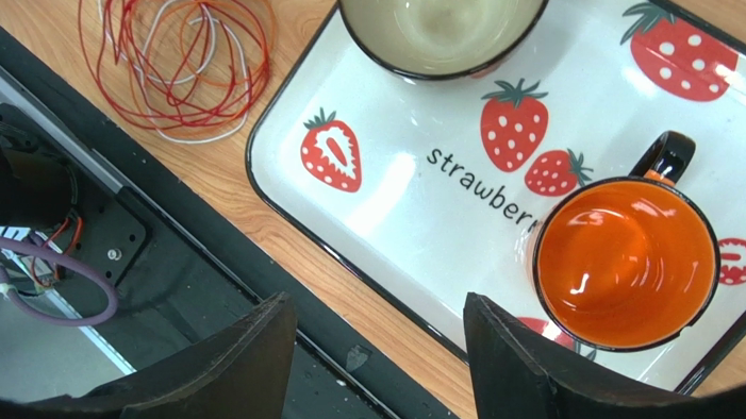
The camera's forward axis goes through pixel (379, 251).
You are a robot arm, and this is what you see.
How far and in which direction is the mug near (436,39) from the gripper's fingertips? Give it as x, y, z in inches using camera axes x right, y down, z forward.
(1.6, -6.6, 6.9)
